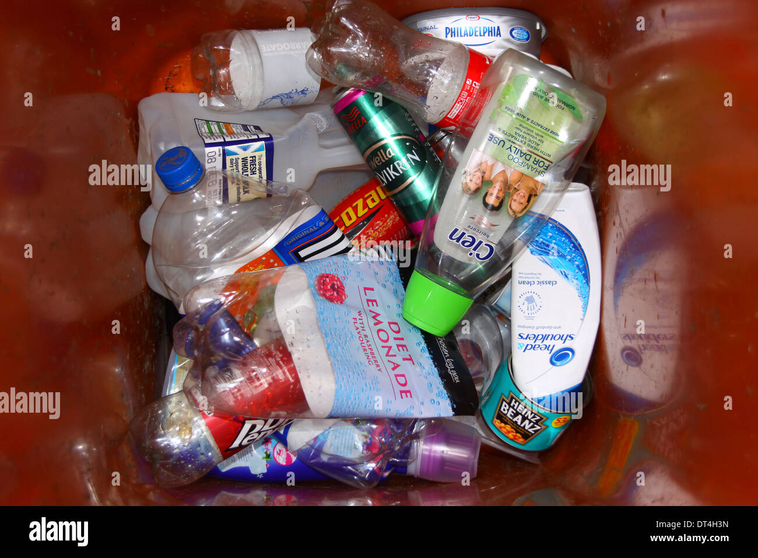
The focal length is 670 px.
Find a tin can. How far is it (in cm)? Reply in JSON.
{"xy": [391, 149], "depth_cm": 55.7}
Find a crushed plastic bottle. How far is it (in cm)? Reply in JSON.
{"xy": [232, 225], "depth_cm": 55.0}
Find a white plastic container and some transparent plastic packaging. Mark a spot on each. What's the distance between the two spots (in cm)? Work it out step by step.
White plastic container: pixel (244, 142), depth ≈ 55.9 cm
Transparent plastic packaging: pixel (320, 345), depth ≈ 47.1 cm
Offset across the image ≈ 17.6 cm
Depth offset = 55.9 - 47.1 = 8.8 cm
Straight-line distance = √(offset across the image² + depth offset²) = √(17.6² + 8.8²) = 19.7 cm
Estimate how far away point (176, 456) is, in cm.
50.3
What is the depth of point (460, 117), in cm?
53.2
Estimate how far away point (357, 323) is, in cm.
50.3
